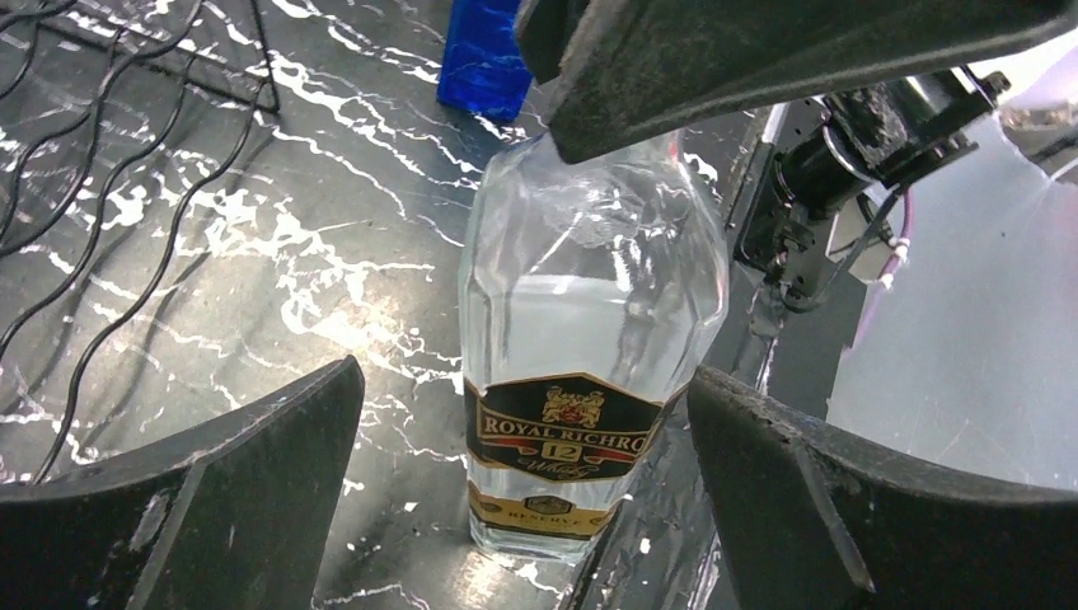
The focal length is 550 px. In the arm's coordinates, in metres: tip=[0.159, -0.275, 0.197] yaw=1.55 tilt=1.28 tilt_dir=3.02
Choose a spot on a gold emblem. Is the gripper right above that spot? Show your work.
Gold emblem: at (571, 407)
Where the gripper would land: (520, 375)
Gap right in the picture ~ 0.014 m
Gap up in the picture ~ -0.008 m
Picture right, in the arm's axes = (cos(yaw), sin(yaw)) = (cos(1.55), sin(1.55)) = (0.021, 1.000)
Picture up, in the arm's axes = (-sin(yaw), cos(yaw)) = (-1.000, 0.021)
Move = gap right * picture right + gap up * picture up = 0.014 * (0.021, 1.000) + (-0.008) * (-1.000, 0.021) = (0.008, 0.014) m
Goal = tip + move = (0.159, -0.275) + (0.008, 0.014) = (0.167, -0.261) m
Distance to move = sqrt(0.008**2 + 0.014**2) = 0.016 m
Lined up (within 0.02 m)? 0.016 < 0.02, so yes
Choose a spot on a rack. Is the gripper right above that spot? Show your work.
Rack: at (184, 47)
Where the gripper would land: (520, 375)
Gap right in the picture ~ -0.172 m
Gap up in the picture ~ 0.247 m
Picture right, in the arm's axes = (cos(yaw), sin(yaw)) = (cos(1.55), sin(1.55)) = (0.021, 1.000)
Picture up, in the arm's axes = (-sin(yaw), cos(yaw)) = (-1.000, 0.021)
Move = gap right * picture right + gap up * picture up = -0.172 * (0.021, 1.000) + 0.247 * (-1.000, 0.021) = (-0.251, -0.167) m
Goal = tip + move = (0.159, -0.275) + (-0.251, -0.167) = (-0.092, -0.442) m
Distance to move = sqrt((-0.251)**2 + (-0.167)**2) = 0.301 m
Lined up (within 0.02 m)? 0.301 >= 0.02, so no
